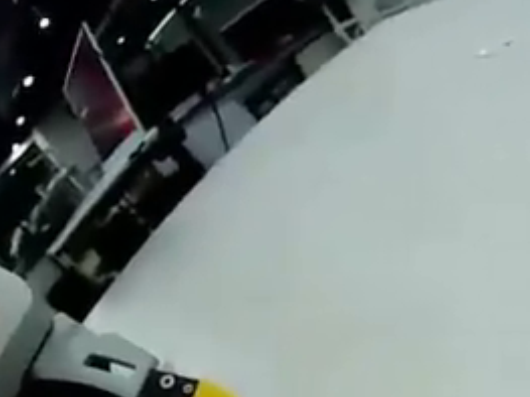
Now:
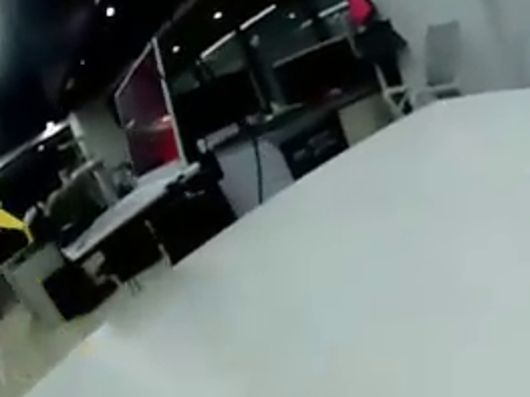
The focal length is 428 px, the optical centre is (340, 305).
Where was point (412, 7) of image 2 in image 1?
out of view
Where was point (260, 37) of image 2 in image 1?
[202, 7]
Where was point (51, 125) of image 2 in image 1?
[17, 147]
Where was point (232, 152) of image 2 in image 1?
[198, 119]
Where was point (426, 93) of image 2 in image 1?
[377, 18]
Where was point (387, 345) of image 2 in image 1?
[367, 241]
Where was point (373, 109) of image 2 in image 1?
[328, 46]
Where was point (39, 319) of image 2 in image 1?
hidden
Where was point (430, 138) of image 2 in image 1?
[384, 51]
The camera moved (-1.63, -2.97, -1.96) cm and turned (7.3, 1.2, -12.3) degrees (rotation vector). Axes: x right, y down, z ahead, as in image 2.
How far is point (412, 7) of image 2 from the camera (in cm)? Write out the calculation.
Same point in image 1: out of view, so can't triangulate
Estimated depth ≈ 199.1 cm
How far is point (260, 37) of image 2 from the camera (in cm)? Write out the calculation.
Same point in image 1: (202, 7)
Lens distortion: too large to triangulate
Estimated depth ≈ 325.5 cm
